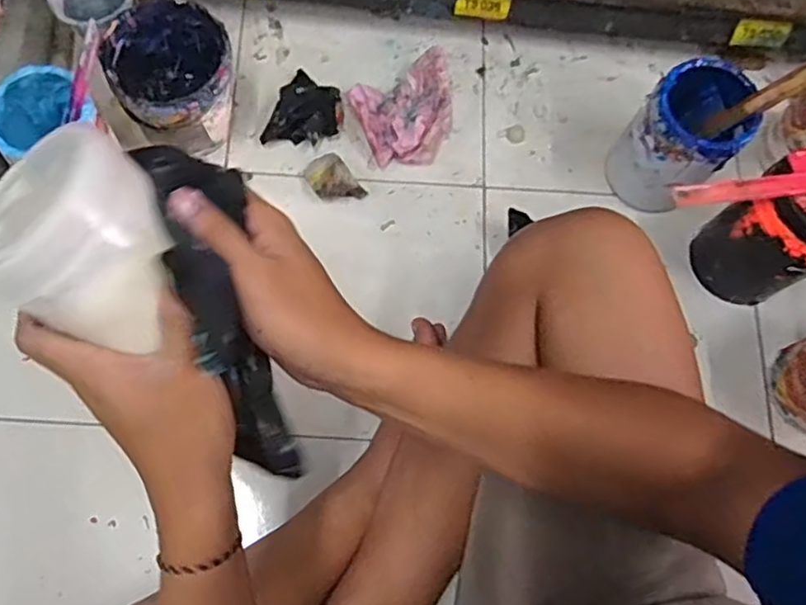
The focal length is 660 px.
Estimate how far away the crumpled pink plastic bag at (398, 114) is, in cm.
75.5
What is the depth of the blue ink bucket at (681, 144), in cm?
70.5
